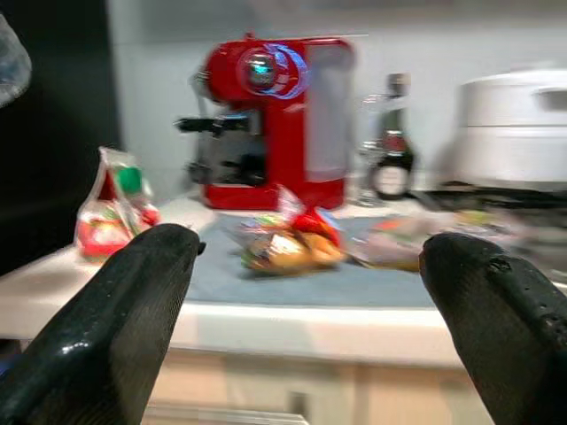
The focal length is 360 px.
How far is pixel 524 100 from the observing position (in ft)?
1.680

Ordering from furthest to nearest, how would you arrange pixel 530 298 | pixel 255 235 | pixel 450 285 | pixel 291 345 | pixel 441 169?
pixel 441 169, pixel 255 235, pixel 291 345, pixel 450 285, pixel 530 298

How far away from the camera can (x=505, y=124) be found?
525mm

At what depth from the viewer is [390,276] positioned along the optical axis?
1.044 feet

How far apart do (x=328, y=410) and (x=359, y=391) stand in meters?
0.031

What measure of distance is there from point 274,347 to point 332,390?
2.31 inches

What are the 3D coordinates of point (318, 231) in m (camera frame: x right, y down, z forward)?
(0.033, 0.022, 0.334)

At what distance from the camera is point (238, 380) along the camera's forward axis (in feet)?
0.941

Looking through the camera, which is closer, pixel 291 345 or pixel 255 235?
pixel 291 345

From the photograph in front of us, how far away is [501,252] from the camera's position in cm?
7.7

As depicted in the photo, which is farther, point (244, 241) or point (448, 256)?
point (244, 241)

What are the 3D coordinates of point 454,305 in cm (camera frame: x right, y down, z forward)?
(4.2, 2.4, 8.7)

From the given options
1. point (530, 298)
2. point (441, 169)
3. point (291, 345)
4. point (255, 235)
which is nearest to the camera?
point (530, 298)

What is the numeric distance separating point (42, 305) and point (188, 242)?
0.909 feet

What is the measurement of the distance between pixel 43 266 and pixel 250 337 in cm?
23.7

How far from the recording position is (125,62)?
0.840m

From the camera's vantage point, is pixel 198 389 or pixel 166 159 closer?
pixel 198 389

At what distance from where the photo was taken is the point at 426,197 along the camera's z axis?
638 mm

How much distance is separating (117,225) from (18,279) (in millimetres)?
101

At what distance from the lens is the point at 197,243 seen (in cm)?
10.3

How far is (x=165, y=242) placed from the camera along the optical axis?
8.3cm

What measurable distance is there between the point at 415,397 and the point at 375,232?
0.162m

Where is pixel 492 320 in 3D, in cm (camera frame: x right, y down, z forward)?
(4.2, 2.3, 7.2)
